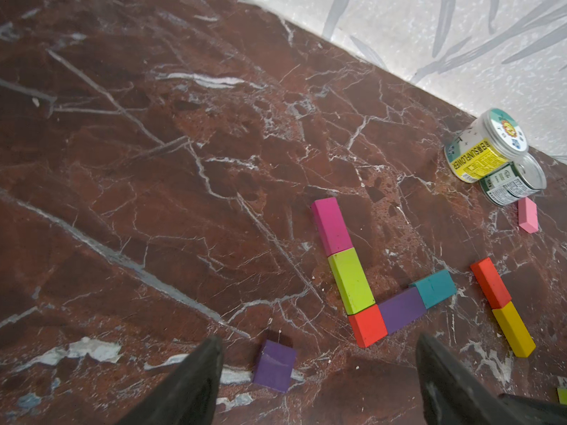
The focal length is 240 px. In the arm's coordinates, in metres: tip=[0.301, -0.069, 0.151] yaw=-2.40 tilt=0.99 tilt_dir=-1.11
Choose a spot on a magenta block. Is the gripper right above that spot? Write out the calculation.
Magenta block: at (329, 219)
Where the gripper would land: (258, 343)
Offset right in the picture ~ 0.063 m
Offset up in the picture ~ 0.116 m
Picture right, in the arm's axes = (cos(yaw), sin(yaw)) = (cos(-2.40), sin(-2.40)) = (-0.737, -0.675)
Picture up, in the arm's axes = (-sin(yaw), cos(yaw)) = (0.675, -0.737)
Move = offset right * picture right + offset up * picture up = 0.063 * (-0.737, -0.675) + 0.116 * (0.675, -0.737) = (0.032, -0.128) m
Goal = tip + move = (0.301, -0.069) + (0.032, -0.128) = (0.333, -0.197) m
Length of the move = sqrt(0.032**2 + (-0.128)**2) = 0.132 m
Lined up (within 0.02 m)? 0.132 >= 0.02, so no
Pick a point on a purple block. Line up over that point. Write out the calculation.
Purple block: at (276, 357)
Where the gripper would land: (258, 343)
Offset right in the picture ~ 0.013 m
Offset up in the picture ~ -0.011 m
Picture right, in the arm's axes = (cos(yaw), sin(yaw)) = (cos(-2.40), sin(-2.40)) = (-0.737, -0.675)
Picture up, in the arm's axes = (-sin(yaw), cos(yaw)) = (0.675, -0.737)
Move = offset right * picture right + offset up * picture up = 0.013 * (-0.737, -0.675) + (-0.011) * (0.675, -0.737) = (-0.017, -0.001) m
Goal = tip + move = (0.301, -0.069) + (-0.017, -0.001) = (0.284, -0.070) m
Length of the move = sqrt((-0.017)**2 + (-0.001)**2) = 0.017 m
Lined up before the move (within 0.02 m)? 0.017 < 0.02, so yes
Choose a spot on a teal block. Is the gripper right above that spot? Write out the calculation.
Teal block: at (435, 287)
Where the gripper would land: (258, 343)
Offset right in the picture ~ 0.204 m
Offset up in the picture ~ 0.055 m
Picture right, in the arm's axes = (cos(yaw), sin(yaw)) = (cos(-2.40), sin(-2.40)) = (-0.737, -0.675)
Picture up, in the arm's axes = (-sin(yaw), cos(yaw)) = (0.675, -0.737)
Move = offset right * picture right + offset up * picture up = 0.204 * (-0.737, -0.675) + 0.055 * (0.675, -0.737) = (-0.113, -0.178) m
Goal = tip + move = (0.301, -0.069) + (-0.113, -0.178) = (0.188, -0.247) m
Length of the move = sqrt((-0.113)**2 + (-0.178)**2) = 0.211 m
Lined up (within 0.02 m)? 0.211 >= 0.02, so no
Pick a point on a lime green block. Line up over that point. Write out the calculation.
Lime green block: at (345, 264)
Where the gripper would land: (258, 343)
Offset right in the picture ~ 0.081 m
Offset up in the picture ~ 0.069 m
Picture right, in the arm's axes = (cos(yaw), sin(yaw)) = (cos(-2.40), sin(-2.40)) = (-0.737, -0.675)
Picture up, in the arm's axes = (-sin(yaw), cos(yaw)) = (0.675, -0.737)
Move = offset right * picture right + offset up * picture up = 0.081 * (-0.737, -0.675) + 0.069 * (0.675, -0.737) = (-0.013, -0.106) m
Goal = tip + move = (0.301, -0.069) + (-0.013, -0.106) = (0.288, -0.175) m
Length of the move = sqrt((-0.013)**2 + (-0.106)**2) = 0.107 m
Lined up before the move (within 0.02 m)? 0.107 >= 0.02, so no
